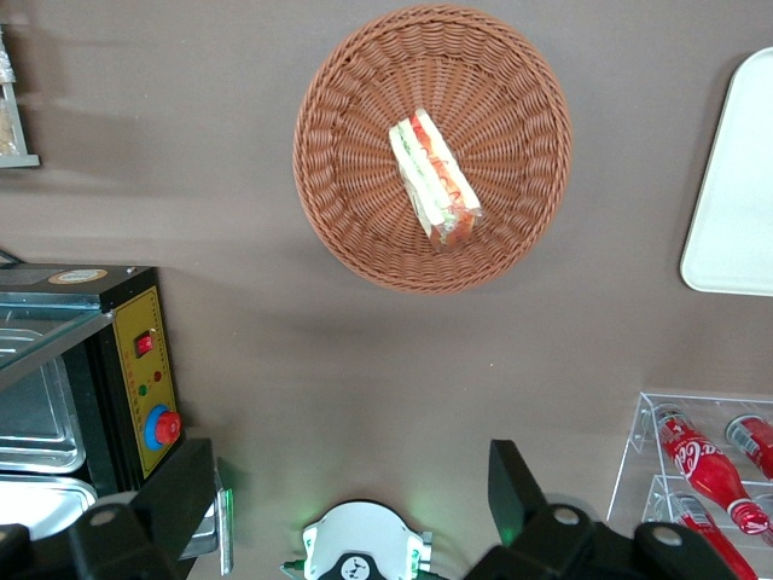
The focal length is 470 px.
<question>Image-frame direction for moving the basket located at (350, 207) into line with the gripper: left or right?
A. left
B. right</question>
<answer>B</answer>
<question>Would moving the gripper to the right take it away from the sandwich?
A. Yes
B. No</question>
<answer>B</answer>
